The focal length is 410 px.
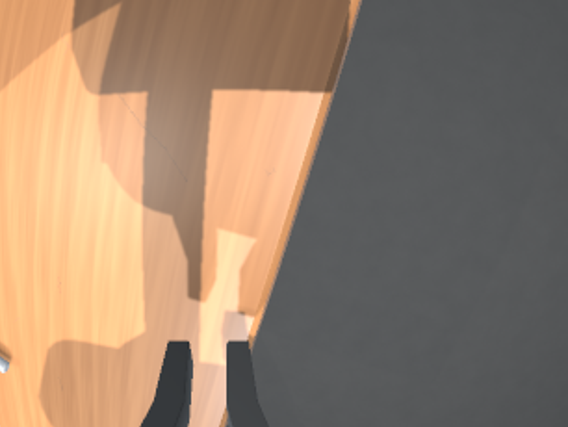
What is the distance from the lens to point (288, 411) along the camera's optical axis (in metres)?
1.198

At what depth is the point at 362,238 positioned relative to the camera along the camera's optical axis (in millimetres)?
1018

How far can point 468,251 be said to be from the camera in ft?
3.227

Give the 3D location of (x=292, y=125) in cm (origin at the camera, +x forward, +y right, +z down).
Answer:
(11.6, 0.3, -2.5)

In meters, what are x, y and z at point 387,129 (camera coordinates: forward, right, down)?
(0.940, 0.243, -0.201)

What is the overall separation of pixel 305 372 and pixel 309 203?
1.666 feet

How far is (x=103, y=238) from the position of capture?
135 millimetres

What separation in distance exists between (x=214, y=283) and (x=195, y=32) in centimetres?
7.9

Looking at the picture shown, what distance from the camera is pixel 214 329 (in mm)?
137

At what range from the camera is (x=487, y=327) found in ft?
3.370

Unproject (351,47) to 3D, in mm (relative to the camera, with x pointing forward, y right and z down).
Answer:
(902, 160, -388)

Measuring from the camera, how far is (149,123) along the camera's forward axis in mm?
121

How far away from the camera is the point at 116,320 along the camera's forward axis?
0.471ft

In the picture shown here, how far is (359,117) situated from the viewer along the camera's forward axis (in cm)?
94.3
